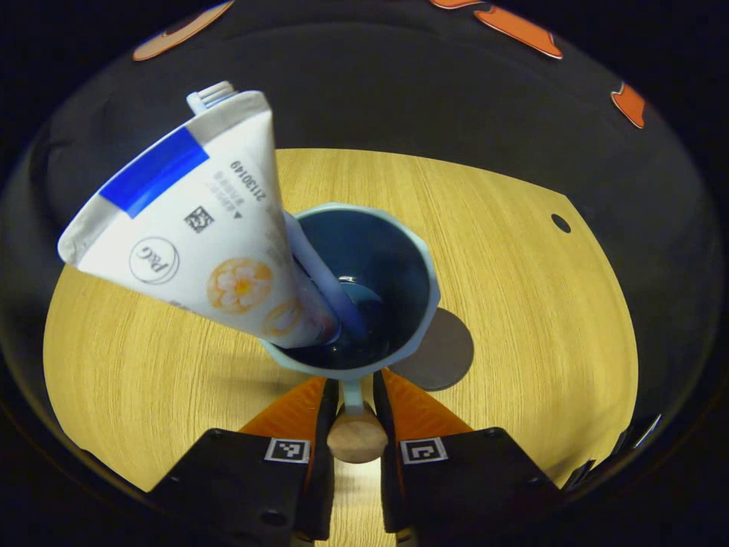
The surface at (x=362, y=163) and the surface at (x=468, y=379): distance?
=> 397 mm
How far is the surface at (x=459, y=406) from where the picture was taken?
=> 195 mm
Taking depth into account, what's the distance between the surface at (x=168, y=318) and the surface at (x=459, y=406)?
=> 340 mm
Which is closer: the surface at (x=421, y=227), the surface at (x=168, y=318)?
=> The surface at (x=168, y=318)
